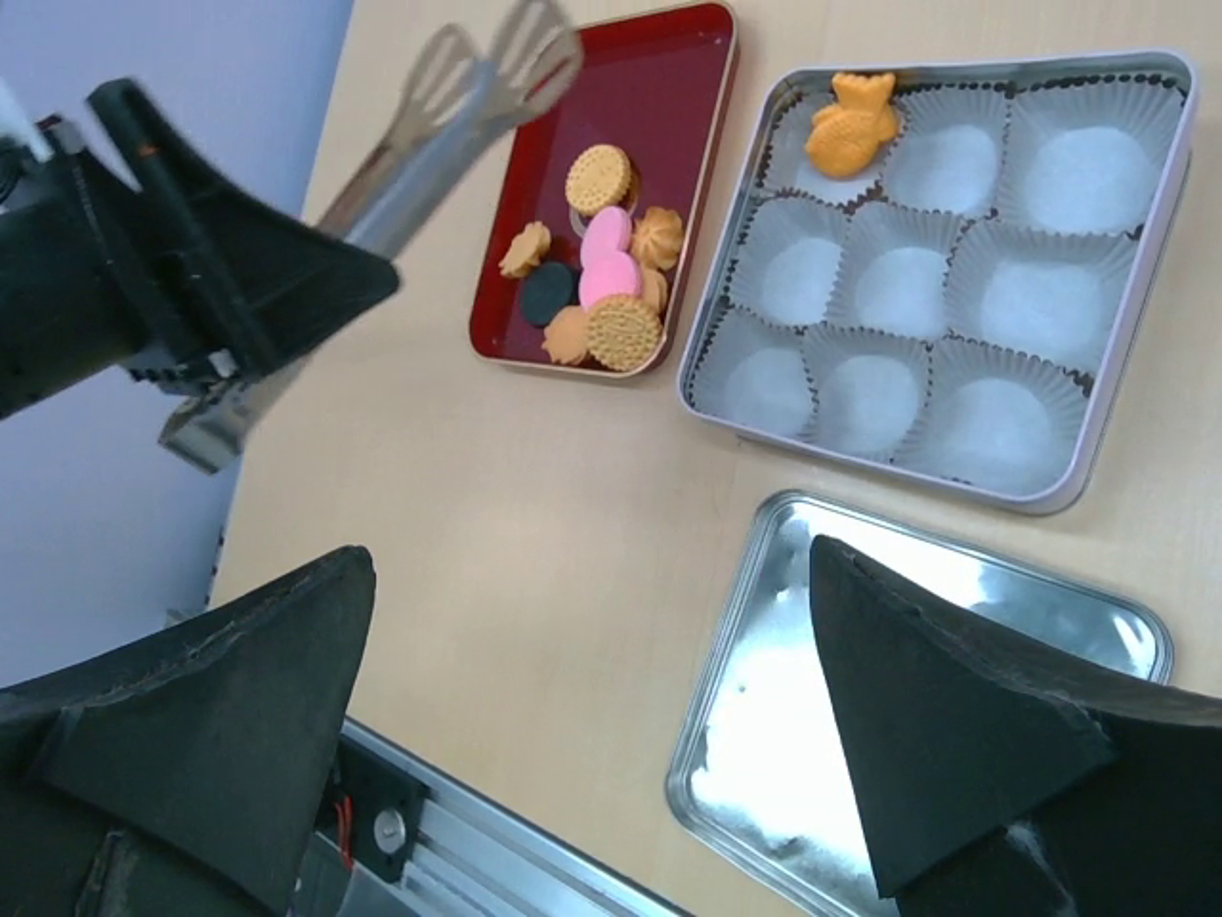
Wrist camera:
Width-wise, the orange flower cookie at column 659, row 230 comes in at 2.9 cm.
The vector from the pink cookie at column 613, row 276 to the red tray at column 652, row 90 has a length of 14.4 cm.
